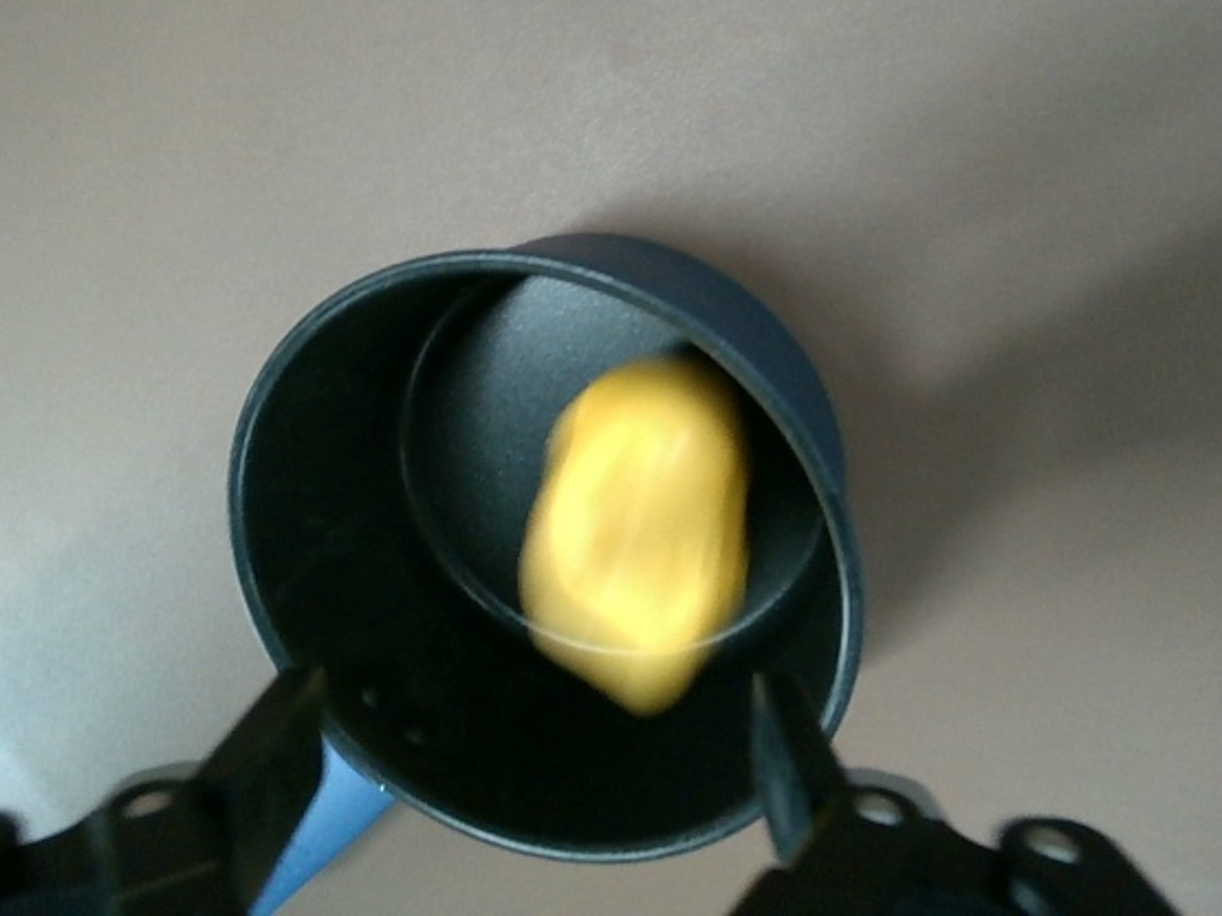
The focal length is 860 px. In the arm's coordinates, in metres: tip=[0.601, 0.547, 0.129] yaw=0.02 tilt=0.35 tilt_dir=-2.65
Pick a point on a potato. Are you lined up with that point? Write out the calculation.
Potato: pixel (639, 531)
Going straight down, the gripper lands at: (643, 541)
Gap right in the picture ≈ -0.001 m
Gap up in the picture ≈ 0.002 m
Picture right, in the arm's axes = (cos(yaw), sin(yaw)) = (cos(0.02), sin(0.02)) = (1.000, 0.020)
Picture up, in the arm's axes = (-sin(yaw), cos(yaw)) = (-0.020, 1.000)
Move = gap right × picture right + gap up × picture up = -0.001 × (1.000, 0.020) + 0.002 × (-0.020, 1.000) = (-0.001, 0.002) m
Goal = tip + move = (0.601, 0.547) + (-0.001, 0.002) = (0.600, 0.549) m
Length of the move = √((-0.001)² + 0.002²) = 0.002 m
Lined up (within 0.02 m)? 0.002 < 0.02, so yes
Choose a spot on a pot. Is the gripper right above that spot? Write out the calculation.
Pot: pixel (335, 589)
Going straight down, the gripper lands at: (643, 541)
Gap right in the picture ≈ -0.097 m
Gap up in the picture ≈ -0.028 m
Picture right, in the arm's axes = (cos(yaw), sin(yaw)) = (cos(0.02), sin(0.02)) = (1.000, 0.020)
Picture up, in the arm's axes = (-sin(yaw), cos(yaw)) = (-0.020, 1.000)
Move = gap right × picture right + gap up × picture up = -0.097 × (1.000, 0.020) + (-0.028) × (-0.020, 1.000) = (-0.096, -0.030) m
Goal = tip + move = (0.601, 0.547) + (-0.096, -0.030) = (0.505, 0.517) m
Length of the move = √((-0.096)² + (-0.030)²) = 0.101 m
Lined up (within 0.02 m)? 0.101 ≥ 0.02, so no
